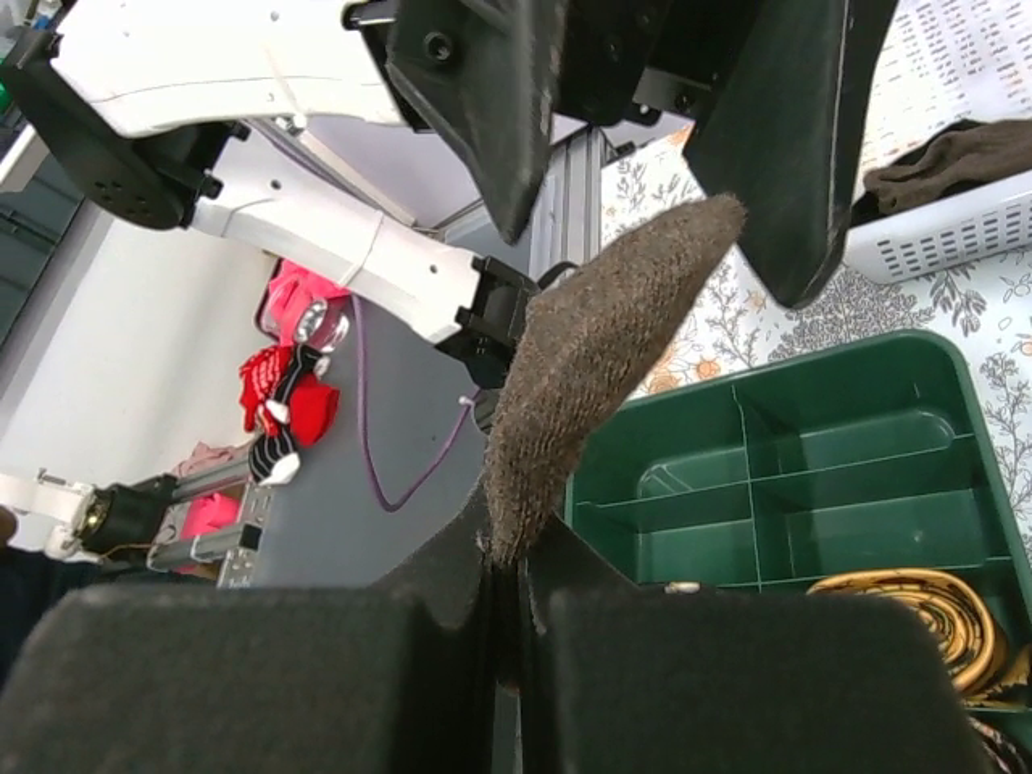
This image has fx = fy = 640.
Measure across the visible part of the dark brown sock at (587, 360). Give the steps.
Actual span ≈ 1.9 cm
Edges: (526, 318), (631, 391)
Span in pixels = √((631 − 526)² + (391 − 318)²) = 128 px
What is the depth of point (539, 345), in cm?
8.5
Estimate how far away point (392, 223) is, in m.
0.47
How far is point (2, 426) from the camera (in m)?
1.79
